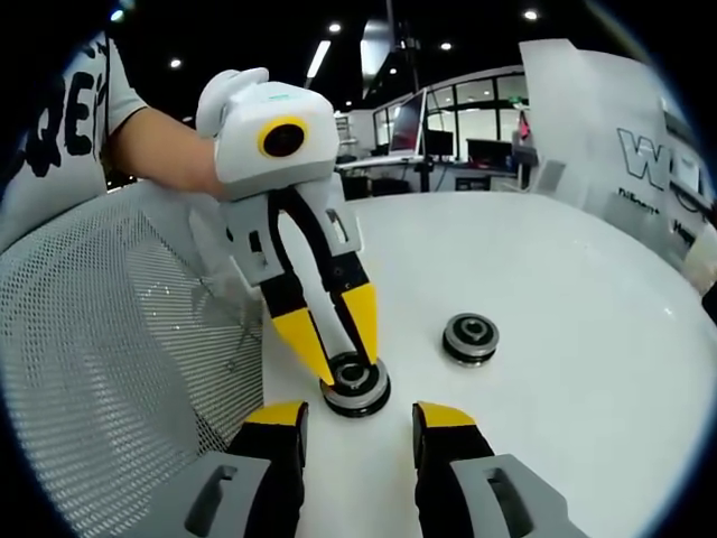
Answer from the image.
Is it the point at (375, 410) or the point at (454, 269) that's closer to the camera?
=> The point at (375, 410)
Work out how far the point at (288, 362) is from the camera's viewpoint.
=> About 16.9 centimeters
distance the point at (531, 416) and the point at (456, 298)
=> About 13.7 centimeters
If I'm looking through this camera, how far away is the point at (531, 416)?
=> About 10.6 centimeters
